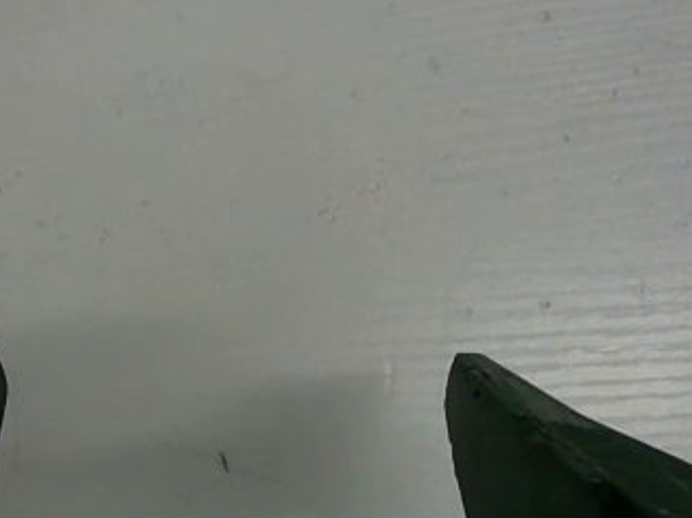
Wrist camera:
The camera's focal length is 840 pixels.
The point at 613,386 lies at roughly 0.201 meters from the camera.
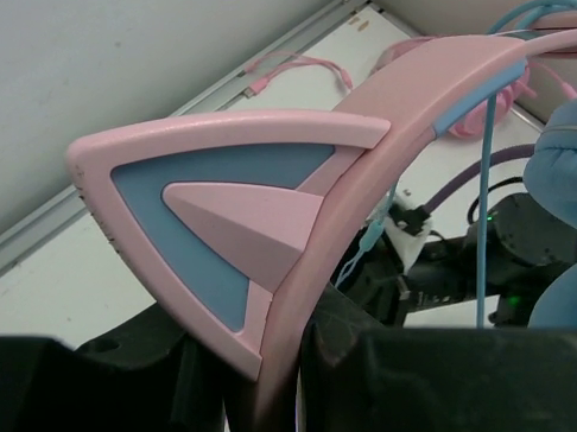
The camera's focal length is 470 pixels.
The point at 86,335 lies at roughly 0.538 meters from the camera.
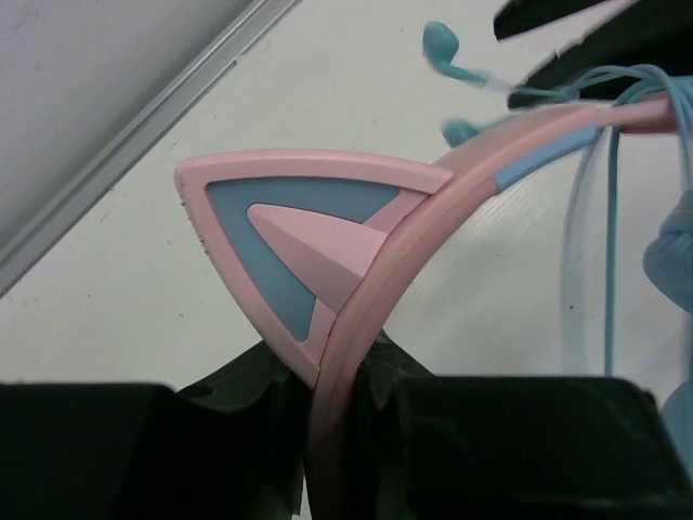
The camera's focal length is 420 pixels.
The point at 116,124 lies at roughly 0.506 meters from the camera.
